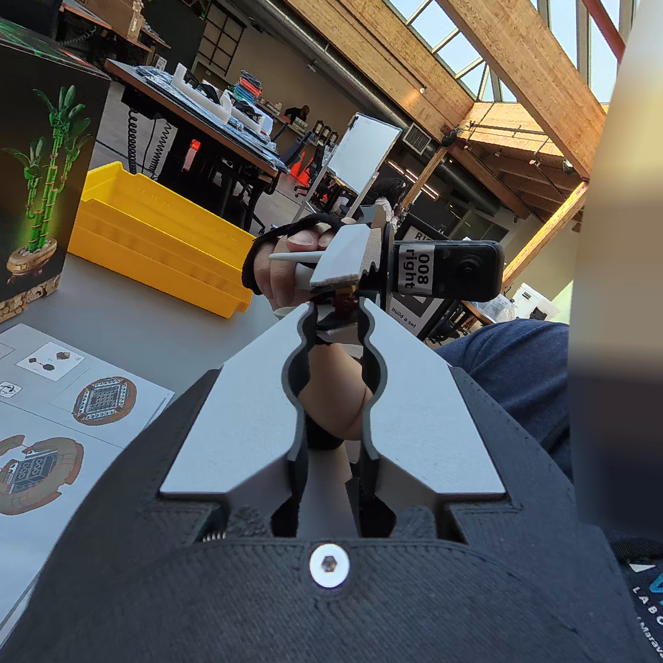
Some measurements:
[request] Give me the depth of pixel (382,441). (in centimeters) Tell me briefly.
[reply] The depth of pixel (382,441) is 7.3 centimeters.
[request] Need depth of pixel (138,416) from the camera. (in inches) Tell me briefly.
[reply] The z-distance from the camera to pixel (138,416) is 14.5 inches.
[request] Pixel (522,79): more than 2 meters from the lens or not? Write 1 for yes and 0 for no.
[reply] 1
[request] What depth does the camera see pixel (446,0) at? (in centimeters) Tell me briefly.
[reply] The distance from the camera to pixel (446,0) is 349.6 centimeters.
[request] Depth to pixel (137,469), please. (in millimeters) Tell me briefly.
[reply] From the lens, pixel (137,469) is about 69 millimeters away.
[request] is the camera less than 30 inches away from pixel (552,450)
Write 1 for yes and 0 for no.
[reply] 1
